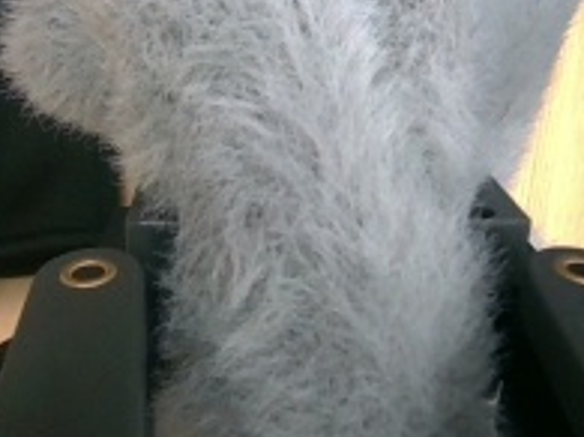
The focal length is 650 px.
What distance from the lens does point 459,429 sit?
7.7cm

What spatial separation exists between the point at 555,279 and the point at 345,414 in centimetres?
2.9

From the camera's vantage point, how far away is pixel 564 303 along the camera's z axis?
0.072 meters

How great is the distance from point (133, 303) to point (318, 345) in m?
0.022

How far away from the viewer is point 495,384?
81 millimetres

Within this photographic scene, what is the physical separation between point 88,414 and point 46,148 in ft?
0.387

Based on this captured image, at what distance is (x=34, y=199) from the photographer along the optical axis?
153 millimetres

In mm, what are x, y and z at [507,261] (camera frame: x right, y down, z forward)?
(27, 5, 84)

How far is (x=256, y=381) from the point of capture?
0.078 meters

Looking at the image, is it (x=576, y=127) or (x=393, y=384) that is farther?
(x=576, y=127)

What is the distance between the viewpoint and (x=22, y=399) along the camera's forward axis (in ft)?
0.182

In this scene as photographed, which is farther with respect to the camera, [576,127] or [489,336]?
[576,127]

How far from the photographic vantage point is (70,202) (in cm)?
15.8

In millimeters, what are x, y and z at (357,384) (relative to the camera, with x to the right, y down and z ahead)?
(7, 19, 77)

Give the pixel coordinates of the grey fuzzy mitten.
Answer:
(312, 124)

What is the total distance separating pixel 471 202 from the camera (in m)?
0.087

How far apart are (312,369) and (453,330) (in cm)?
1.7
